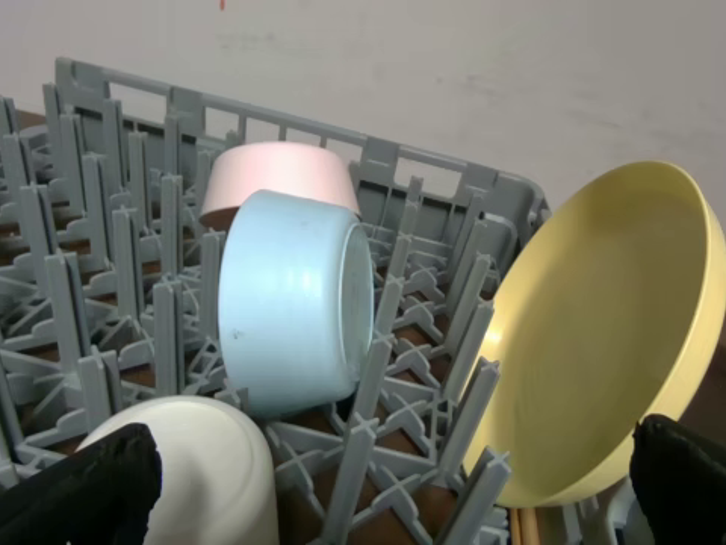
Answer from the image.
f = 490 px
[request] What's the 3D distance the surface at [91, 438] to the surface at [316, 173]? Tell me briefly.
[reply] It's about 0.229 meters.
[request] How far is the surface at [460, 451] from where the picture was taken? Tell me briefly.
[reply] 0.258 meters.
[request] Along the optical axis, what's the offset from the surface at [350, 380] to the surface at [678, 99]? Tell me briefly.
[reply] 0.290 meters farther.
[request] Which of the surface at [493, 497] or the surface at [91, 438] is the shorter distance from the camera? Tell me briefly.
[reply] The nearer one is the surface at [91, 438].
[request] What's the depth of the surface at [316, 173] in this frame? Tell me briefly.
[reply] It's 0.337 meters away.
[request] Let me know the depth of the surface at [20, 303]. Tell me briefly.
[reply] It's 0.321 meters away.
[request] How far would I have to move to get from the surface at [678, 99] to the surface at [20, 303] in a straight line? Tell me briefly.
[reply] About 0.644 meters apart.
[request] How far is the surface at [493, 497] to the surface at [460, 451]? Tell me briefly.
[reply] Straight line: 0.066 meters.
